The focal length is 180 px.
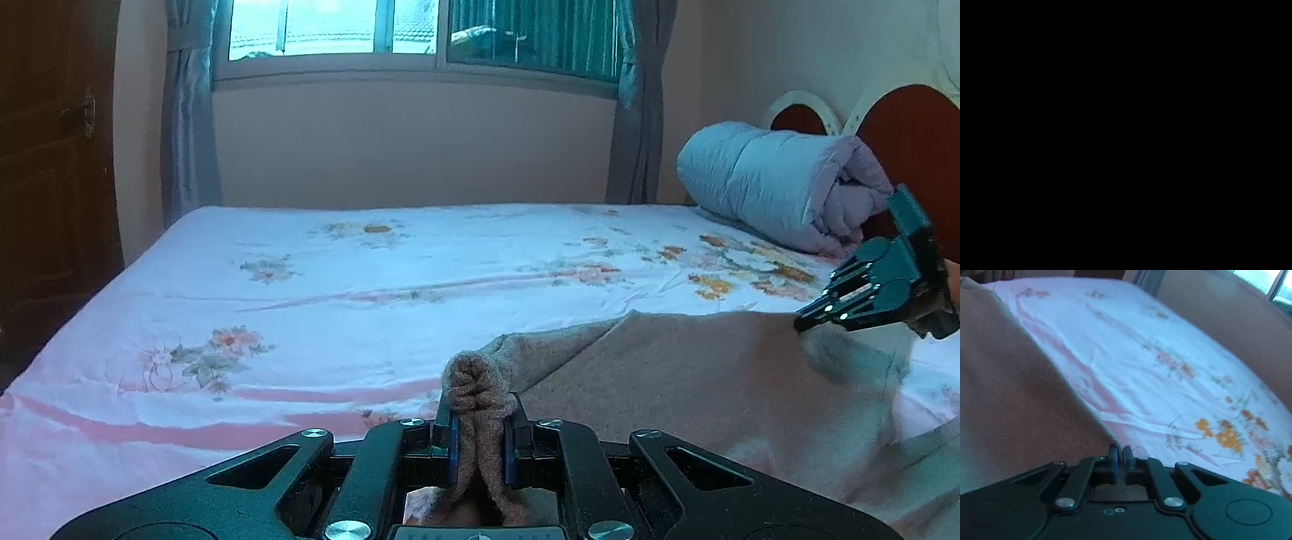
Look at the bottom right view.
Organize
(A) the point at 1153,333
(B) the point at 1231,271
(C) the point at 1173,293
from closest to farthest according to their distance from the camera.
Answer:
1. (A) the point at 1153,333
2. (B) the point at 1231,271
3. (C) the point at 1173,293

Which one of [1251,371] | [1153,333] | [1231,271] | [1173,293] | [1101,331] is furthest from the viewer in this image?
[1173,293]

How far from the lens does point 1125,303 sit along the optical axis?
0.548m

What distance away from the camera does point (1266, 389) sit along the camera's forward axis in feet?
1.807

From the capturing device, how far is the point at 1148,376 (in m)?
0.298

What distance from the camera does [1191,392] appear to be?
0.310m

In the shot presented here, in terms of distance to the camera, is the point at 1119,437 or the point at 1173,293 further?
the point at 1173,293

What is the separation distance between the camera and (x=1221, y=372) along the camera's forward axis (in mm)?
435

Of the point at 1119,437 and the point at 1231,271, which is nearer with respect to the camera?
the point at 1119,437

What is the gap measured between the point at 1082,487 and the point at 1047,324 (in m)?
0.339

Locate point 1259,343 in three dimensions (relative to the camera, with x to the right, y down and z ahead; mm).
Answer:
(958, -443, 1000)

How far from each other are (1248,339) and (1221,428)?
3.858ft

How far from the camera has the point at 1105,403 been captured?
0.742 ft

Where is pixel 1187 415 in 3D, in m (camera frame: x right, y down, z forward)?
(0.092, 0.016, 0.266)

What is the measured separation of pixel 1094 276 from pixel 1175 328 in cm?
164.6

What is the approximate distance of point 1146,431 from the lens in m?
0.218

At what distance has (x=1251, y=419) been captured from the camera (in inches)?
13.44

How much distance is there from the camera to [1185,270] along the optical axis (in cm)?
112.3

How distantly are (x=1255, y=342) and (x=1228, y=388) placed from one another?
1.014 m

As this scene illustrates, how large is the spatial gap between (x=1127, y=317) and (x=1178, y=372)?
23.0 centimetres

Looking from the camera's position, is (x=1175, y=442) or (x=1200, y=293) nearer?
(x=1175, y=442)

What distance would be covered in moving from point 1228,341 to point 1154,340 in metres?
1.067

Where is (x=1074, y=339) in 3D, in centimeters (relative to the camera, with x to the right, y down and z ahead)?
(-9.1, -11.5, 29.8)
